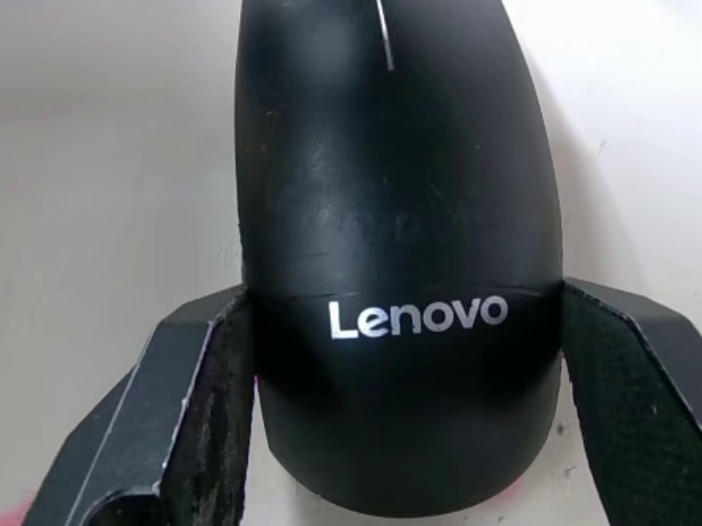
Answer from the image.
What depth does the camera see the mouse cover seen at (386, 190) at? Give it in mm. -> Approximately 92 mm.
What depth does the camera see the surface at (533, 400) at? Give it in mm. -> Approximately 95 mm.
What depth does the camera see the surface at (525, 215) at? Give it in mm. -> Approximately 97 mm.
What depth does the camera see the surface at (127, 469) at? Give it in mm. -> Approximately 56 mm.
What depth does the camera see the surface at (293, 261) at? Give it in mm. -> Approximately 93 mm.
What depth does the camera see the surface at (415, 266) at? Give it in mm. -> Approximately 88 mm.
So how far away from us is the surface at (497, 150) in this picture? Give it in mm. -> Approximately 99 mm.
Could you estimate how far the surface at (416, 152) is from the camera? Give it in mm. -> Approximately 94 mm.
